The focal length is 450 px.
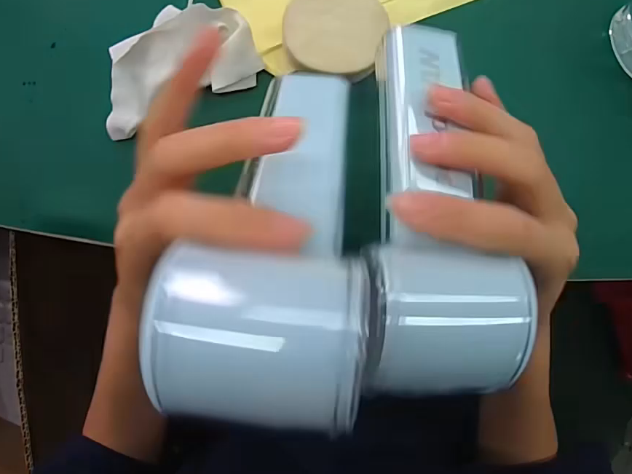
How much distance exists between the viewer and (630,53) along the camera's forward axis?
252 mm

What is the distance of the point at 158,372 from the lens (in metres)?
0.109

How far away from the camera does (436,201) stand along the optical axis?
143 mm

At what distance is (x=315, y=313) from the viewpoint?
11.3cm

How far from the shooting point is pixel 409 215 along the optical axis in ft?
0.475

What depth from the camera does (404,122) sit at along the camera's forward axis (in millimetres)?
169

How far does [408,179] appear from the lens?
0.164 metres

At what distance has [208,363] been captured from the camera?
0.353ft
